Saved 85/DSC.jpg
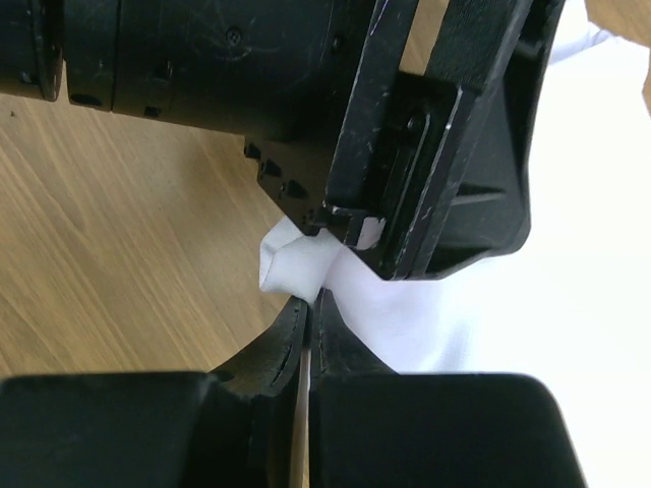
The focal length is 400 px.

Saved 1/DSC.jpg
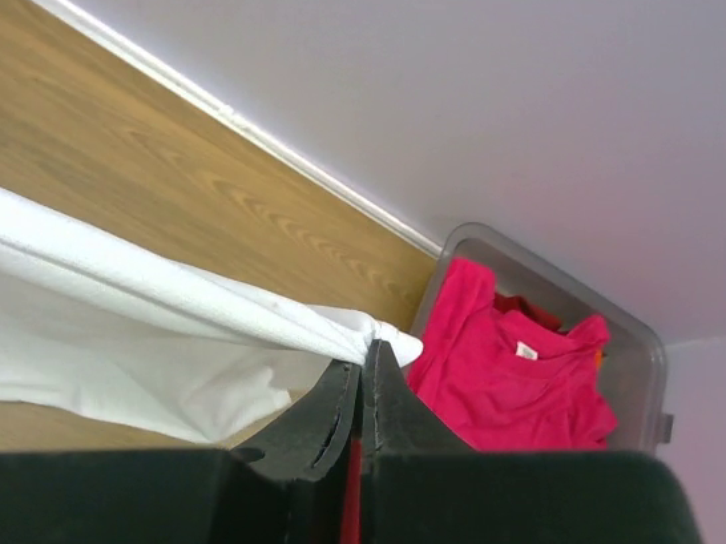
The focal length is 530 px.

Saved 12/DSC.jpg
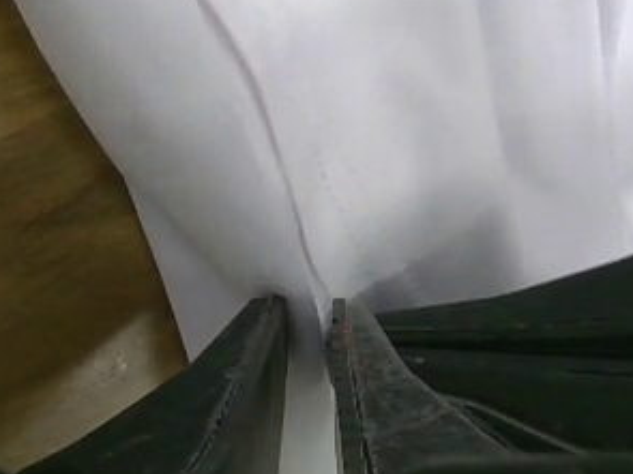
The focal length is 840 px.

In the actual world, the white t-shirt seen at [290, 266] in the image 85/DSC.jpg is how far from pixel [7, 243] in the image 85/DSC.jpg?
~18.8 cm
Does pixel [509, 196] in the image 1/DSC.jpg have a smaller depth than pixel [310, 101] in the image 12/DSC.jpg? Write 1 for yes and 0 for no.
0
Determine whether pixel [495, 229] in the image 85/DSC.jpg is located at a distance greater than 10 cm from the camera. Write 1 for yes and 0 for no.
1
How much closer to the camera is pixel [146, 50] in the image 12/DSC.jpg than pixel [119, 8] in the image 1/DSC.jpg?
36.4 cm
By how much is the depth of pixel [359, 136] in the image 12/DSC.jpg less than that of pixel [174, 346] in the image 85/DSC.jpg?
3.9 cm
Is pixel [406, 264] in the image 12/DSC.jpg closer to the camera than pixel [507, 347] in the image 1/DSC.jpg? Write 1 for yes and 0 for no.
1
